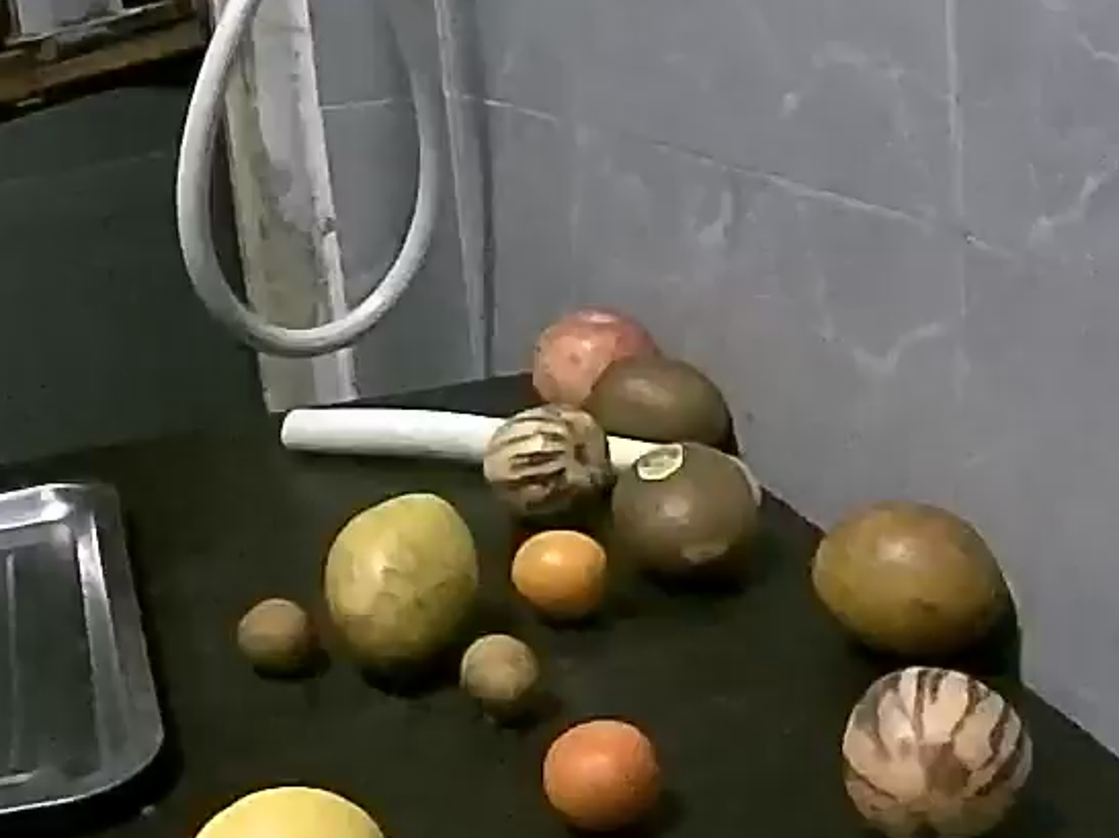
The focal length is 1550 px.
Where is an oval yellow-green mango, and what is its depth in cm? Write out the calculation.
Pixel: (402, 582)
Edges: (389, 498), (414, 674)
Apparent size = √((414 - 389)² + (674 - 498)²) = 178 px
True size ≈ 6.5 cm
Depth = focal length × true size / apparent size = 1550 × 6.5 / 178 = 56.6 cm
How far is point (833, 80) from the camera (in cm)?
55.6
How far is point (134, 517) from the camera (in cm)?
73.4
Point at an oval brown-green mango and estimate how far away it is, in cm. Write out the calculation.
Pixel: (910, 576)
Edges: (847, 516), (975, 644)
Apparent size = √((975 - 847)² + (644 - 516)²) = 181 px
True size ≈ 6.4 cm
Depth = focal length × true size / apparent size = 1550 × 6.4 / 181 = 54.8 cm
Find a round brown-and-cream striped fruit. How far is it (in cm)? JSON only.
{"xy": [935, 757], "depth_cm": 40.5}
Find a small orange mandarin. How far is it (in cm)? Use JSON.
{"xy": [603, 777], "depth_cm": 44.6}
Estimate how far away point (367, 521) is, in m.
0.557
